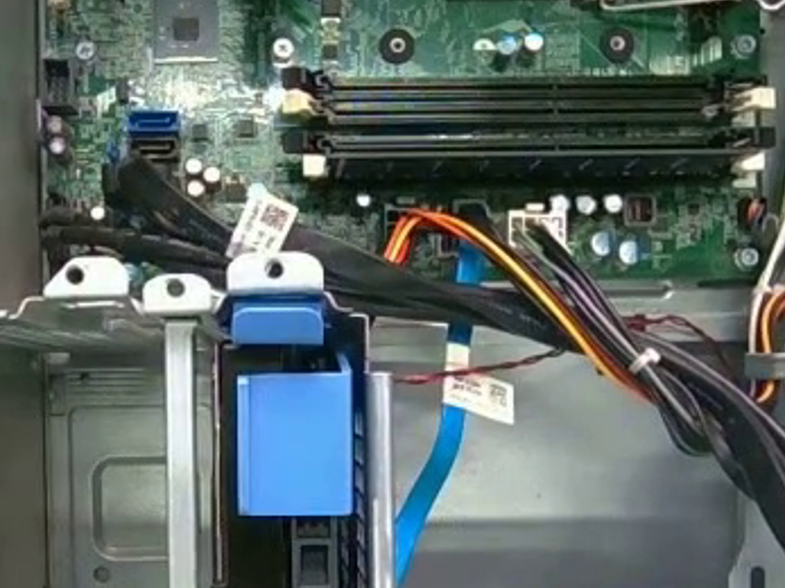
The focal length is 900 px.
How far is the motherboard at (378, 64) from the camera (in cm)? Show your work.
True size ≈ 24.3 cm
Edges: (41, 64), (758, 64)
Apparent size = 758 - 41 = 717 px
Distance = focal length · true size / apparent size = 900 · 24.3 / 717 = 30.5 cm
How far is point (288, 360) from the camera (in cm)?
16.7
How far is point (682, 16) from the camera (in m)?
0.304
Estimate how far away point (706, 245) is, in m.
0.307
